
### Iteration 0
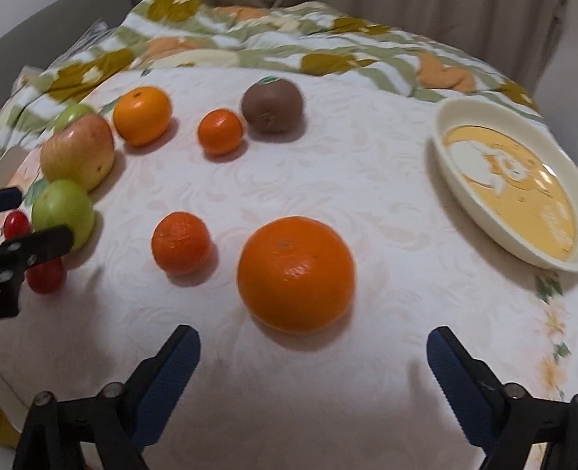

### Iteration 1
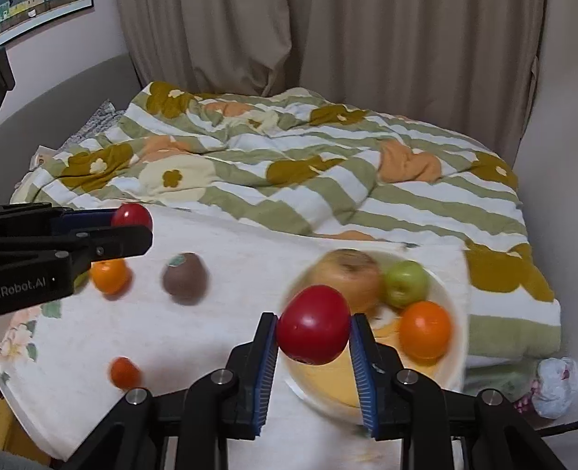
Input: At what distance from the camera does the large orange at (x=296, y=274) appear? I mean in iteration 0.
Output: roughly 11.7 cm
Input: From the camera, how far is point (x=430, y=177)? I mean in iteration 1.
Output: roughly 78.3 cm
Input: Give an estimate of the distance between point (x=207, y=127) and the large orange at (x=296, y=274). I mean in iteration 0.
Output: roughly 14.2 cm
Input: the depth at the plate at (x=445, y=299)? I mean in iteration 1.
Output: roughly 27.4 cm
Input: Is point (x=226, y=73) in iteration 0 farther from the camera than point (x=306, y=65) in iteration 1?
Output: no
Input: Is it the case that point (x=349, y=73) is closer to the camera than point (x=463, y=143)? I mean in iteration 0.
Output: no
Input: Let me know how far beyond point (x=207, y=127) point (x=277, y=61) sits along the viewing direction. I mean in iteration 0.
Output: roughly 44.7 cm
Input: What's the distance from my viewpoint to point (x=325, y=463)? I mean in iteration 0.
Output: roughly 10.7 cm
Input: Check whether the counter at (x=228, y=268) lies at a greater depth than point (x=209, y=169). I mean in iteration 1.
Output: no
